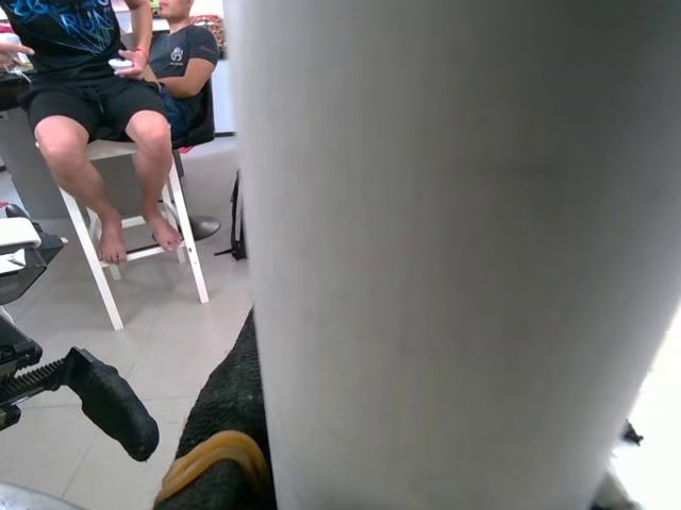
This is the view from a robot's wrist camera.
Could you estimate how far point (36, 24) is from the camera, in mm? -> 1065 mm
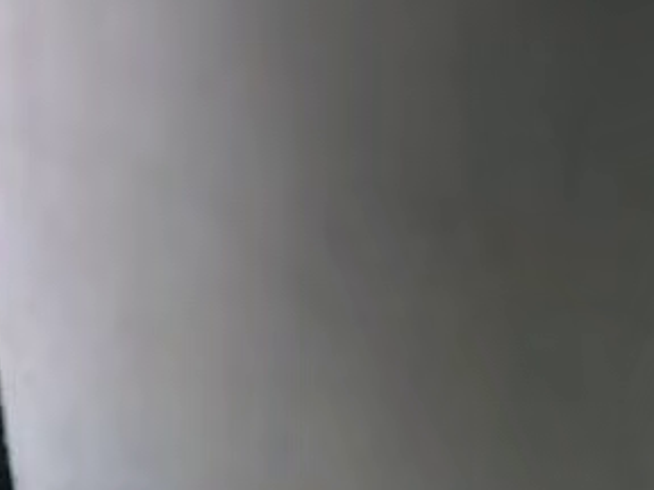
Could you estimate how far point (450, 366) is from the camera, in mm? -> 52 mm
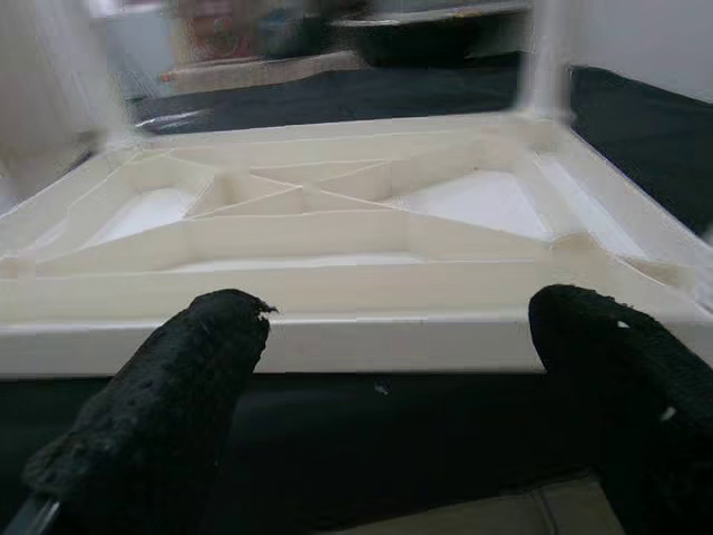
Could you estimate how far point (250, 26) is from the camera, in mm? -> 938 mm
